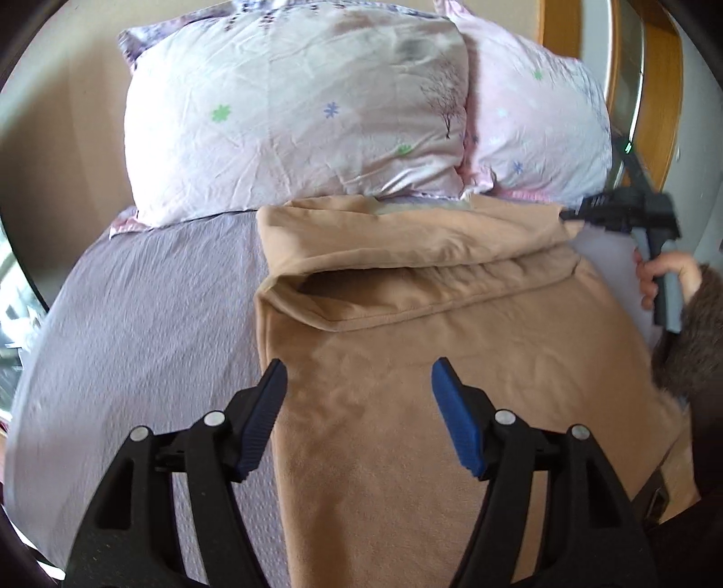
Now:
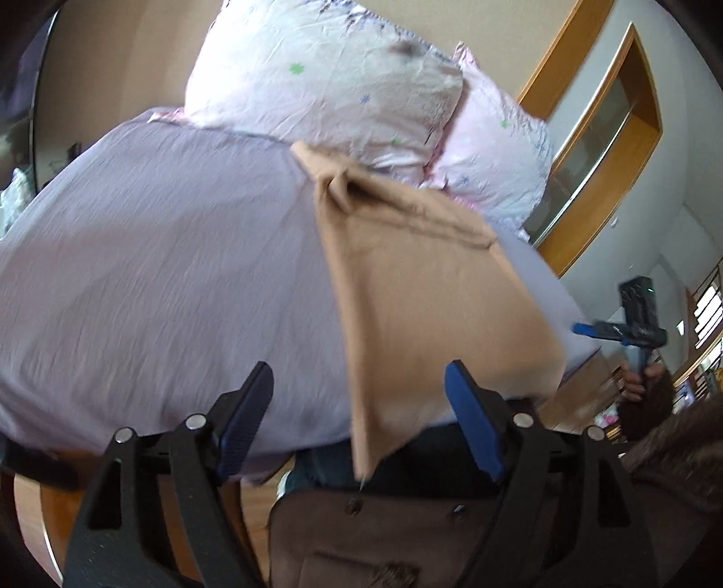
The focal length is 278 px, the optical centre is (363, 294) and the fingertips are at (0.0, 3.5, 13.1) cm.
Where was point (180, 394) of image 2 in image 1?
out of view
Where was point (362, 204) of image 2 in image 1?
[345, 303]
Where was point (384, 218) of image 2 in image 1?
[394, 311]
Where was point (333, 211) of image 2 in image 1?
[293, 340]
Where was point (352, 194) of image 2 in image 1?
[319, 292]
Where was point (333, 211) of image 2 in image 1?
[293, 341]
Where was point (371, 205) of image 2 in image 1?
[363, 298]
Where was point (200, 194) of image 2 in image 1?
[130, 362]
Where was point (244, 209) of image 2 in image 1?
[172, 378]
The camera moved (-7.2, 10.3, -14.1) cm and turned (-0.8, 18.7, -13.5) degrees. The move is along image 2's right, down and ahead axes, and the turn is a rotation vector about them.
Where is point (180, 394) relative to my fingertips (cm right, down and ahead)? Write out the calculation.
In image 1: out of view, so can't triangulate
Estimated depth ≈ 11.8 cm
Right of the camera ≈ -9.8 cm
Down from the camera ≈ 5.3 cm
Offset = (right, down, depth) − fingertips = (-9.8, 5.3, 11.8) − (0.0, 3.5, 13.1) = (-9.8, 1.8, -1.3) cm
If I closed now, would that point be between the fingertips? no
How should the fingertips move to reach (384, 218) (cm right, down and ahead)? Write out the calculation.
In image 1: (394, 311)
Lens distortion: small
Corrected for the turn = (394, 311) rotated by (0.8, -18.7, 13.5) degrees = (299, 303)
Shift in x = 299 − 384 = -85 px
Pixels from centre = 299 − 363 = -64 px
Depth = (focal length × move right − pixels from centre × move ahead) ÷ shift = (278 × (-7.2) − (-64) × (-14.1)) ÷ (-85) = (-2001.6 − 902.4) ÷ (-85) = -2904 ÷ (-85) = 34.2 cm
Right of the camera ≈ 2.6 cm
Down from the camera ≈ -9.6 cm
Offset = (right, down, depth) − fingertips = (2.6, -9.6, 34.2) − (0.0, 3.5, 13.1) = (2.6, -13.1, 21.1) cm
If I closed now, would that point be between the fingertips? no
